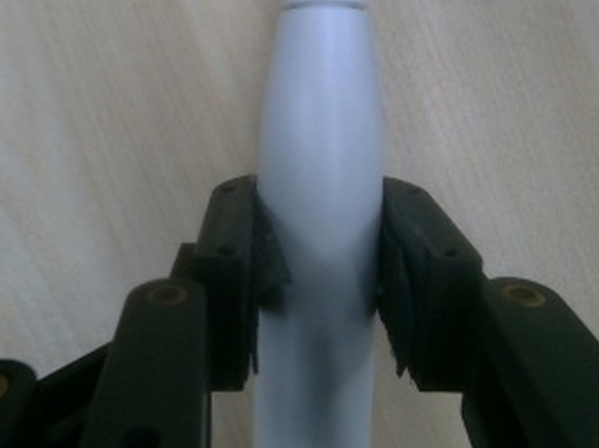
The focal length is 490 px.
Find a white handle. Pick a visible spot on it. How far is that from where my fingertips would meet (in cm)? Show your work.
Where the fingertips would meet: at (307, 210), depth: about 11.2 cm
White handle: at (318, 115), depth: about 8.1 cm
Forward = object depth - fingertip depth = 8.1 - 11.2 = -3.1 cm
Right of the fingertips: about -0.1 cm
Down from the fingertips: about -1.8 cm
Straight-line distance = sqrt(forward^2 + right^2 + down^2) = sqrt((-3.1)^2 + (-0.1)^2 + (-1.8)^2) = 3.6 cm
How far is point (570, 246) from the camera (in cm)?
12.0
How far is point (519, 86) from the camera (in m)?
0.113
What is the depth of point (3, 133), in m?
0.114
